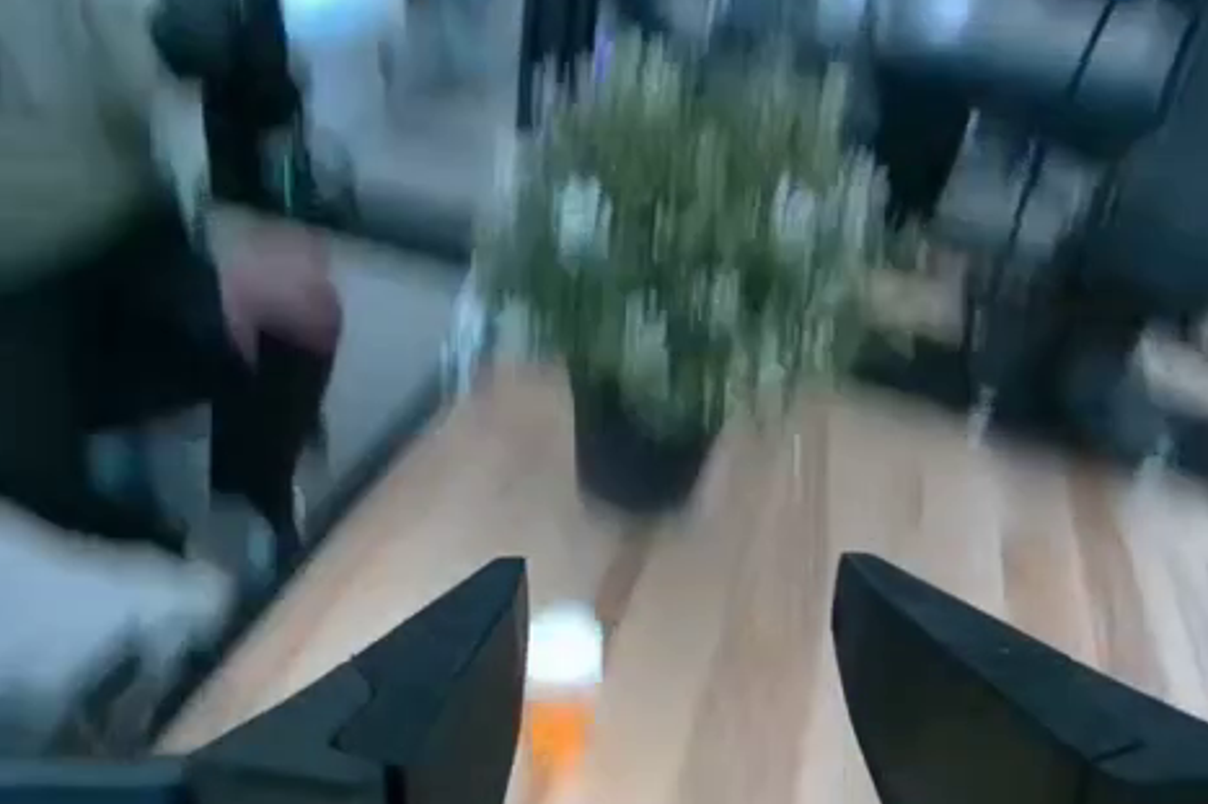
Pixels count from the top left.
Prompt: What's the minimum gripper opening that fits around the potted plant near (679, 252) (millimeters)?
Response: The potted plant near (679, 252): about 156 mm.

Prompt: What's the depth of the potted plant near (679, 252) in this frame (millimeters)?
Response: 316 mm from the camera.

